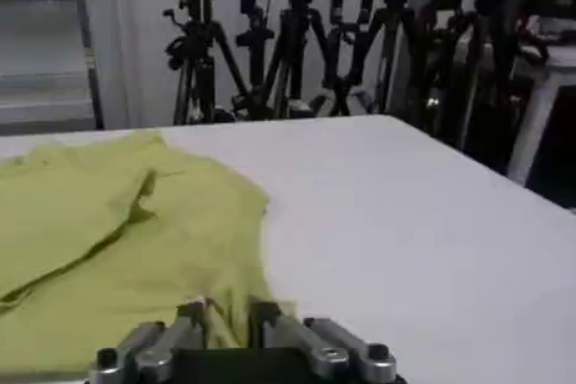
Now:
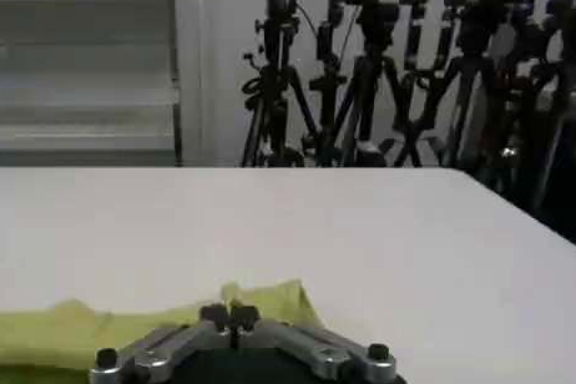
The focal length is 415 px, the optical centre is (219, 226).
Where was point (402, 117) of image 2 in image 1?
[330, 74]
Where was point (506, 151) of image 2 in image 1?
[431, 101]
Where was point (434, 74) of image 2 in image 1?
[359, 28]
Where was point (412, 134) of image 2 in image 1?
[341, 90]
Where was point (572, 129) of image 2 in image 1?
[487, 79]
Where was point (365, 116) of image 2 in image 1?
[295, 73]
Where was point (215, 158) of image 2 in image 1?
[143, 128]
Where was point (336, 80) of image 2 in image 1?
[262, 34]
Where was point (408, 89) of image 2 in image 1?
[335, 44]
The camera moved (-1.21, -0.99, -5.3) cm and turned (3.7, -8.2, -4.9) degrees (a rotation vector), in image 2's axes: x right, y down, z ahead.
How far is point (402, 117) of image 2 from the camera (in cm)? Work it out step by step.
Same point in image 1: (330, 74)
Lens distortion: small
With the camera's turn undone = (330, 74) rotated by (-3.7, 8.2, 4.9) degrees = (406, 110)
Disparity in y = 110 - 117 = -7 px, too small to triangulate
Depth ≈ 123.6 cm
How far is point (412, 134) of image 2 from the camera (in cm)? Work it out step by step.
Same point in image 1: (341, 90)
Lens distortion: small
With the camera's turn undone = (341, 90) rotated by (-3.7, 8.2, 4.9) degrees = (417, 126)
Disparity in y = 126 - 134 = -8 px, too small to triangulate
Depth ≈ 124.8 cm
